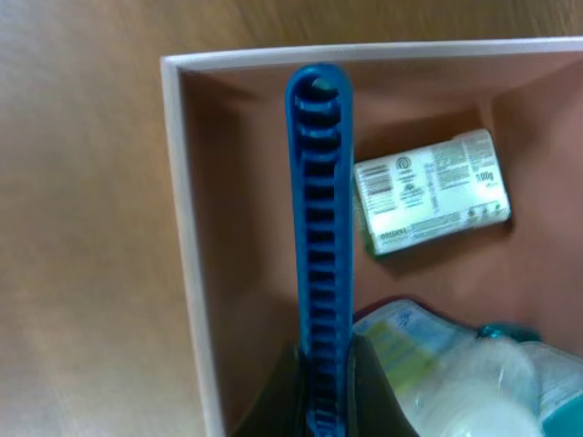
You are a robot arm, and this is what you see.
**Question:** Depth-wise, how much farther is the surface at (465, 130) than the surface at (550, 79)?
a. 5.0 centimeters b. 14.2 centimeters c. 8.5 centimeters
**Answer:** a.

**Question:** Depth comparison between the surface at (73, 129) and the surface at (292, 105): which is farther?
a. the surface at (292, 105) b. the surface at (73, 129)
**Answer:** b.

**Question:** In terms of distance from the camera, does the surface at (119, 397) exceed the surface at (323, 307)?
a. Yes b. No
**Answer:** a.

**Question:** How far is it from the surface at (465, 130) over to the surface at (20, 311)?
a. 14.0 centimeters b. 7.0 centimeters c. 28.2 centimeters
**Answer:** c.

